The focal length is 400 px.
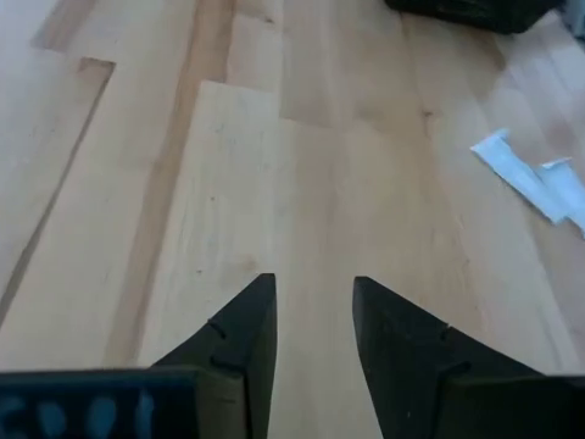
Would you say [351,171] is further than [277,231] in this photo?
Yes

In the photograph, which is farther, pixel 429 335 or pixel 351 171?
pixel 351 171

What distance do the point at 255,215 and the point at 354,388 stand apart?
0.257 ft

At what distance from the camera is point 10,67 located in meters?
0.183

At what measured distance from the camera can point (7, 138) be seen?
161mm

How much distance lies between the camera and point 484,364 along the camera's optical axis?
0.062 metres

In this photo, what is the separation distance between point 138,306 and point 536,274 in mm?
178

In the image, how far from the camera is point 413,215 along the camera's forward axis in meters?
0.192

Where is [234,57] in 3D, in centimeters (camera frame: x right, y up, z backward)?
(-3.4, 9.4, -22.9)

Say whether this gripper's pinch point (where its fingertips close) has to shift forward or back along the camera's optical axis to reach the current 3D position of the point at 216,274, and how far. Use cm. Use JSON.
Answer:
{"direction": "forward", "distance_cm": 4.0}

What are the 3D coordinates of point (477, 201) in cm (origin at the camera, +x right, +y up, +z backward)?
(9.7, 0.9, -20.8)

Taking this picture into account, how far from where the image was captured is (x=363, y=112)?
228 millimetres

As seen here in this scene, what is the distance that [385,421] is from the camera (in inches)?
3.27

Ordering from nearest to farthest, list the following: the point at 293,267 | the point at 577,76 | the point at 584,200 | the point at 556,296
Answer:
the point at 293,267 < the point at 556,296 < the point at 584,200 < the point at 577,76

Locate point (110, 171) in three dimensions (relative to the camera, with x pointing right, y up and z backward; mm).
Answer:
(-77, 20, -164)

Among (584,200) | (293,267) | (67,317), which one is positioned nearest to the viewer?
(67,317)

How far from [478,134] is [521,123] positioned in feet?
0.139

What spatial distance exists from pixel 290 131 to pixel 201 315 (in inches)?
4.24

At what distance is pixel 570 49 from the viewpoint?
350 millimetres

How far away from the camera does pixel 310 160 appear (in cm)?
19.6

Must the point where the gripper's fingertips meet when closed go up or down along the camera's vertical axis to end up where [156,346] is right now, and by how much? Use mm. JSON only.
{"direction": "down", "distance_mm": 22}

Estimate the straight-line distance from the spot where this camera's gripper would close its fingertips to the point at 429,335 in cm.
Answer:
4.2

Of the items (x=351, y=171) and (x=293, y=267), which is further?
(x=351, y=171)

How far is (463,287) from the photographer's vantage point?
0.174 m

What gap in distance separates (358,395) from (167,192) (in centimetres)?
10.9

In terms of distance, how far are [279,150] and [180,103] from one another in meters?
0.055

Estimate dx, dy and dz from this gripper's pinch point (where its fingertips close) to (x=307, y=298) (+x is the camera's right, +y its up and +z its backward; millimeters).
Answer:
(-1, -10, -44)
